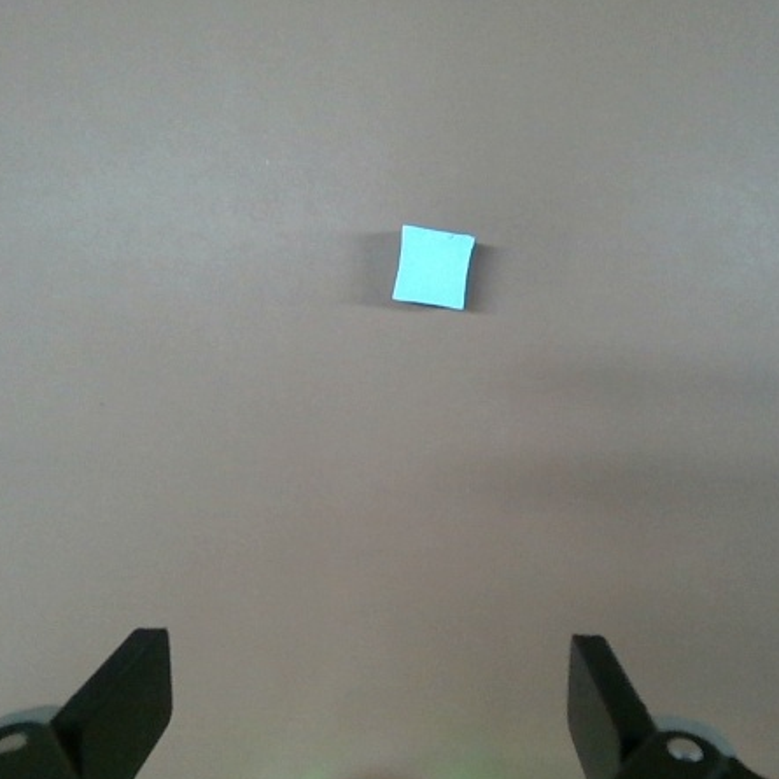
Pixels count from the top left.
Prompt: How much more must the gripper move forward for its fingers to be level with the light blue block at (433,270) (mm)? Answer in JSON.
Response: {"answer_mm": 390}

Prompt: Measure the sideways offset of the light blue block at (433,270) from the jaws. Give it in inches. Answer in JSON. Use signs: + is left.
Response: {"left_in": -1.0}

